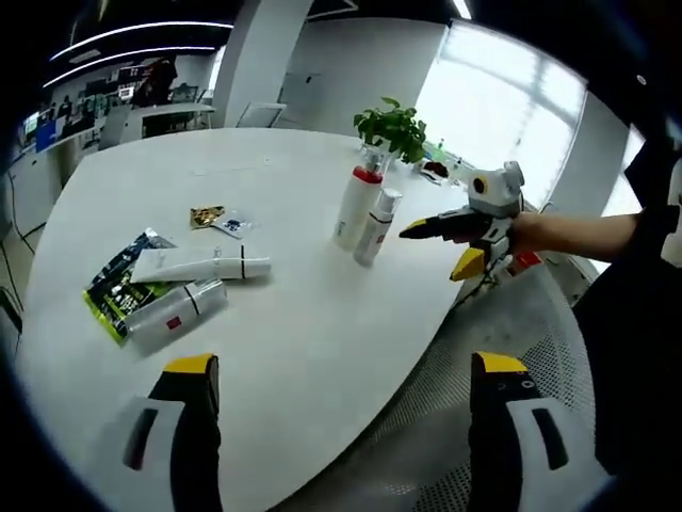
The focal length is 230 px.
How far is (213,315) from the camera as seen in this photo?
0.682ft

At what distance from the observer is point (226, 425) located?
12.9 centimetres

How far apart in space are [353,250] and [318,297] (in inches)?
5.05

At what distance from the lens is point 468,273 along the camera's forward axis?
21.6 cm

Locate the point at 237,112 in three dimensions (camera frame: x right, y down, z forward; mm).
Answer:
(-1367, -1787, 2162)

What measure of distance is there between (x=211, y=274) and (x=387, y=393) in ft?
0.774

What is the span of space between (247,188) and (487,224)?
463 millimetres

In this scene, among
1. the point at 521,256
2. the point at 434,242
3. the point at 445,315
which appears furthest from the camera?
the point at 521,256

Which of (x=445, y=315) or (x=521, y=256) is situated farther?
(x=521, y=256)

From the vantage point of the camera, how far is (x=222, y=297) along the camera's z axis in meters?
0.219

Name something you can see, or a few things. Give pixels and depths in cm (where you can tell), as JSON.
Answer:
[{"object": "white table", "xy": [320, 320], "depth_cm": 25.1}, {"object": "green packet", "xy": [112, 293]}]

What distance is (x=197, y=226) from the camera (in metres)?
0.301

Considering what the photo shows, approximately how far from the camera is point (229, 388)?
0.157 meters

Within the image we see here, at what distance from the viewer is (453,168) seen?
1559mm

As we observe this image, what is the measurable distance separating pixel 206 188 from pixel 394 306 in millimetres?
435

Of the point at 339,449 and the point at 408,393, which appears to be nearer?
the point at 339,449

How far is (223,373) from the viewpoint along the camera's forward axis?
0.541 ft

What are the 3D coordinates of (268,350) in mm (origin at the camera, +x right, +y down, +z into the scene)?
(-78, 95, 202)
